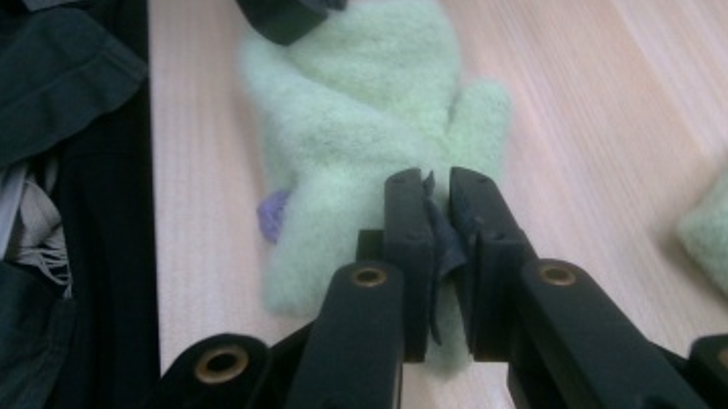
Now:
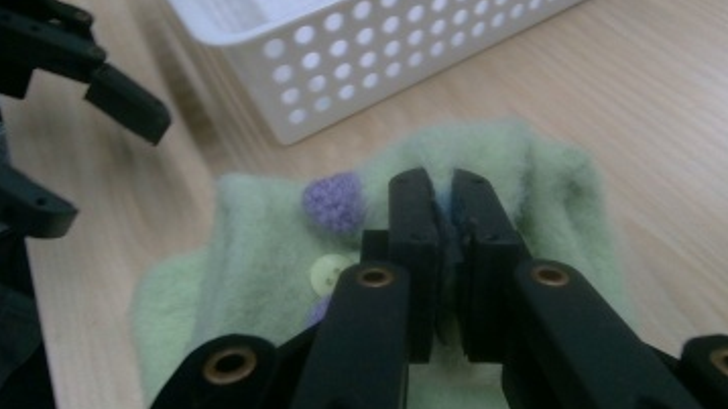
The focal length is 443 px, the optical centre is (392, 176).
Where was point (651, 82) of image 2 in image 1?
out of view
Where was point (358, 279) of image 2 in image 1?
on the gripper
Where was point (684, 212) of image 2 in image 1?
out of view
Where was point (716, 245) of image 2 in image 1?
out of view
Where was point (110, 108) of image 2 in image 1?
moved
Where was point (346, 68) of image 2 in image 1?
out of view
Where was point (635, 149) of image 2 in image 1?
out of view
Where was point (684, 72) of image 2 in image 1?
out of view
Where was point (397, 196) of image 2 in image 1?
on the gripper
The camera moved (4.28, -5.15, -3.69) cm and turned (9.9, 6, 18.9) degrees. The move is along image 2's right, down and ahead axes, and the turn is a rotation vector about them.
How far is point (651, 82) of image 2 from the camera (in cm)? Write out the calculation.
Same point in image 1: out of view, so can't triangulate
Estimated depth ≈ 26.3 cm
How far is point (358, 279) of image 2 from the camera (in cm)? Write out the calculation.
Same point in image 1: it moves with the camera, so can't triangulate
Estimated depth ≈ 7.2 cm
